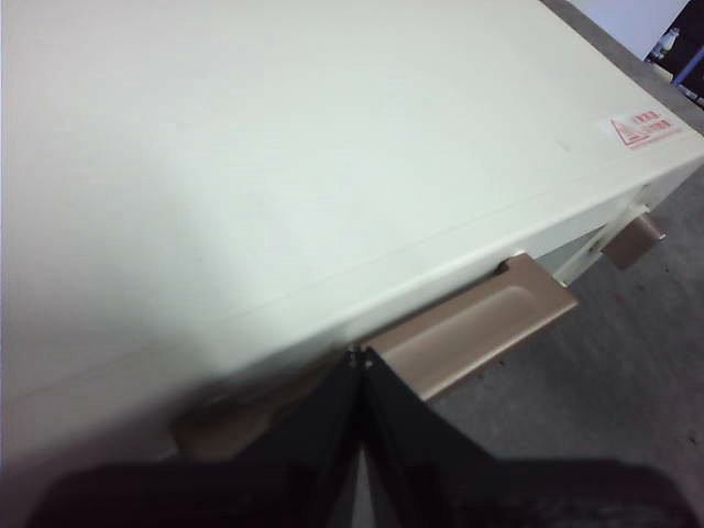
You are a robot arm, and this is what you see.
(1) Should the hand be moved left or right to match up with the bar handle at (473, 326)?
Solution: right
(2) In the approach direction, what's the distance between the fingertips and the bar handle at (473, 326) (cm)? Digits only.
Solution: 3.8
